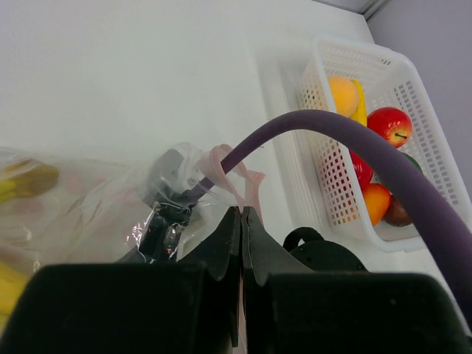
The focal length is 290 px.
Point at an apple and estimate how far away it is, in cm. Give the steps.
Pixel: (389, 122)
Opposite edges: (374, 110), (409, 137)
Span in the image = √((409 − 374)² + (137 − 110)²) = 44 px
True span ≈ 7.8 cm
Depth = focal length × true span ÷ span in the image = 290 × 7.8 ÷ 44 = 51.4 cm
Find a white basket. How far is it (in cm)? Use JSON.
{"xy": [389, 77], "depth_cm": 57.0}
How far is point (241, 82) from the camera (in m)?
0.485
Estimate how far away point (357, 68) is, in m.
0.535
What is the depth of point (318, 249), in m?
0.166
